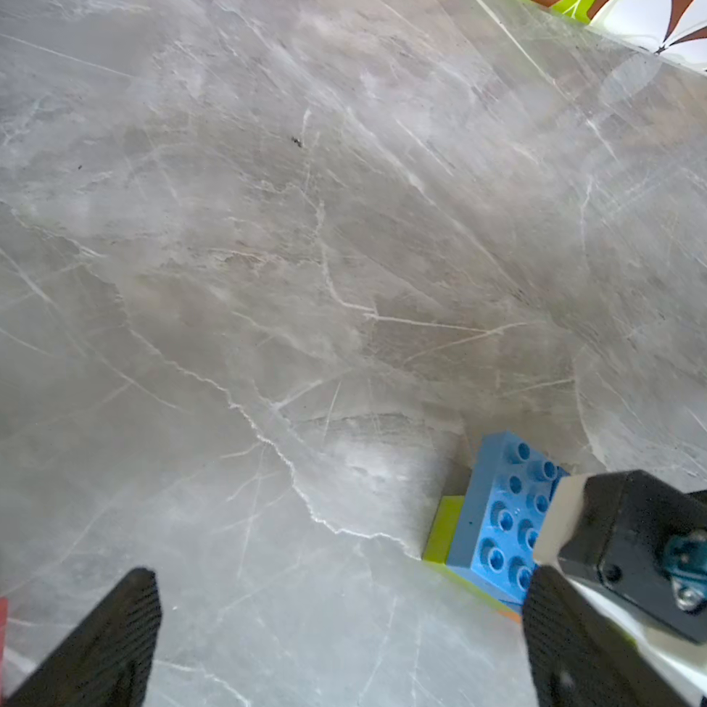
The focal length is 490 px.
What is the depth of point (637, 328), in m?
0.366
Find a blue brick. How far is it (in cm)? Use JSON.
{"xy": [515, 476], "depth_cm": 22.5}
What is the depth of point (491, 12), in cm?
41.9
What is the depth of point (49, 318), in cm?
20.4
